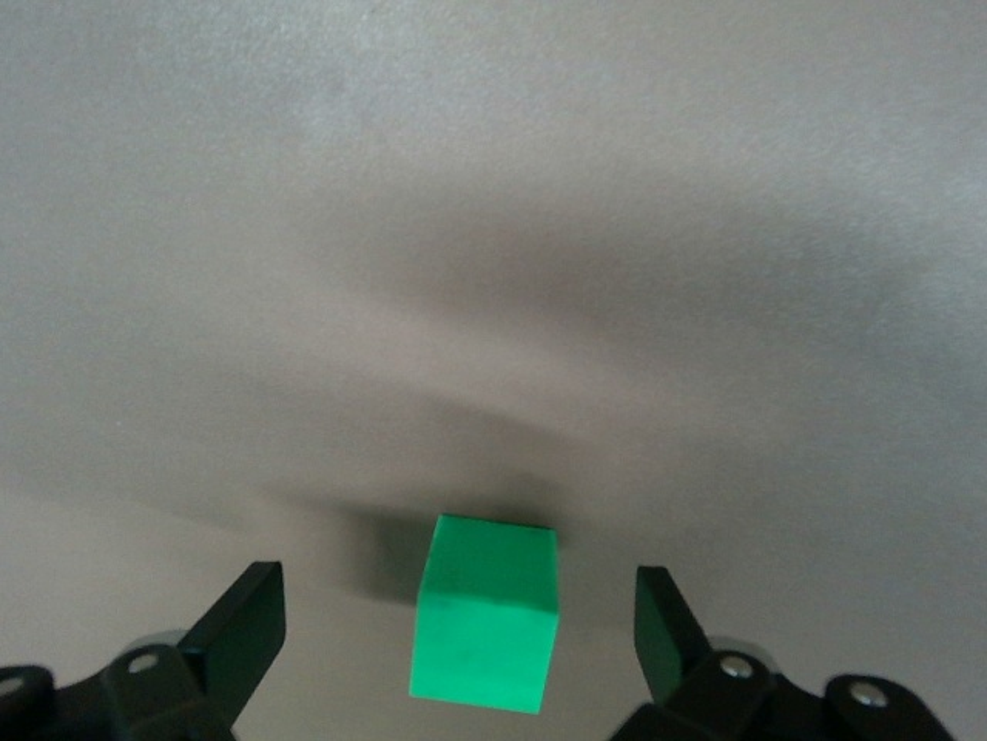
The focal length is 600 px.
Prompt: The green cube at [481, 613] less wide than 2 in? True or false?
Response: true

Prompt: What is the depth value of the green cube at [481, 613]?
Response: about 5.5 in

